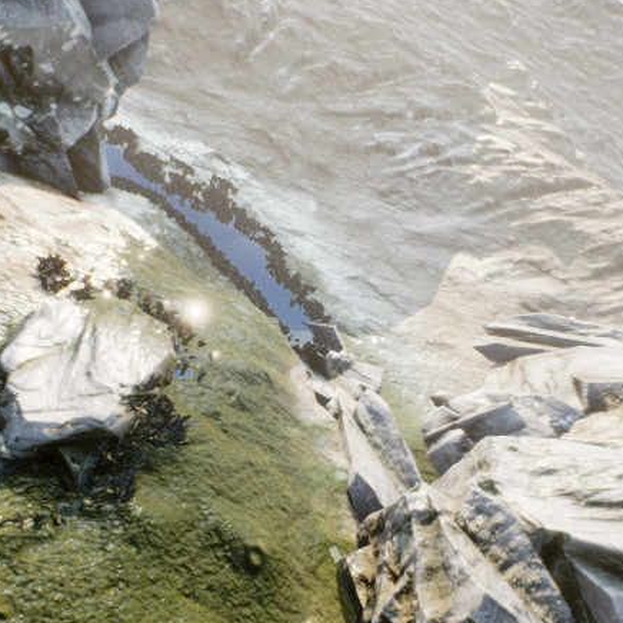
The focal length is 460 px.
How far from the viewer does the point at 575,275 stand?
28.6 m

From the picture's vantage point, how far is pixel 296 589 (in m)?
6.57

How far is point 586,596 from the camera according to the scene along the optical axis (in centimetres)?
706

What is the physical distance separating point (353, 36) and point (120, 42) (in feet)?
120

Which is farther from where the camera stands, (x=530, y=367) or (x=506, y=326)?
(x=506, y=326)

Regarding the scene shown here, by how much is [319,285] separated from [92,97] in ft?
33.3

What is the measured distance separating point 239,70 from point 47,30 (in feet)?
83.7

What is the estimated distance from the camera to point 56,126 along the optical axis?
11.2 meters

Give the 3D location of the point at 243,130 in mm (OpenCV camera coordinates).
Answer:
(-3897, -10565, 27861)

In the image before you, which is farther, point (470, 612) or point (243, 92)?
point (243, 92)

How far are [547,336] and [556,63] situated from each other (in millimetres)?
72915

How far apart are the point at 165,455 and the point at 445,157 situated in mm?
33309

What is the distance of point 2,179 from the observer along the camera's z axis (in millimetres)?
10064

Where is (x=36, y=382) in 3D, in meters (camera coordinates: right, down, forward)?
(-3.54, 0.93, 6.08)

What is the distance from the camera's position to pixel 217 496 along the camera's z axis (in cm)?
678

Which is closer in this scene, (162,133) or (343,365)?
(343,365)

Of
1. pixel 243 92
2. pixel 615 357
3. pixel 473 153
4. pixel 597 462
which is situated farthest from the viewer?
pixel 473 153

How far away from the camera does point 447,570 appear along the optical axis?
6126 mm

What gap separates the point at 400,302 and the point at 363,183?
11.8 m

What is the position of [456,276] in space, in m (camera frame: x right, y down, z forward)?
(8.32, -1.95, 25.75)

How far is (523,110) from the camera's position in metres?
52.4

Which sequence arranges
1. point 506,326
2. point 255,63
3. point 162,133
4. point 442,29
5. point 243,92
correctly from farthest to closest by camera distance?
1. point 442,29
2. point 255,63
3. point 243,92
4. point 162,133
5. point 506,326

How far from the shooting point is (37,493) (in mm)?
5252
